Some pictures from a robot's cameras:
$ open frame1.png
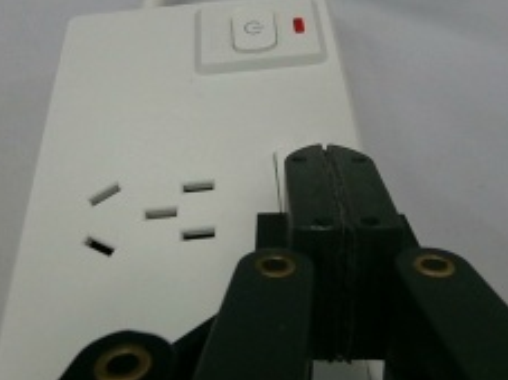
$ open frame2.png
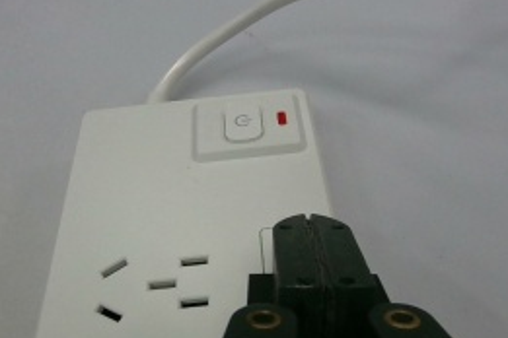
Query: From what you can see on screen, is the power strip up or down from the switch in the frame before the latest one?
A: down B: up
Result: A: down
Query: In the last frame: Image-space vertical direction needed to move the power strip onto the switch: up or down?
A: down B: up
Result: B: up
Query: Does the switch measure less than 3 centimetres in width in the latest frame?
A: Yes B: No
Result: A: Yes
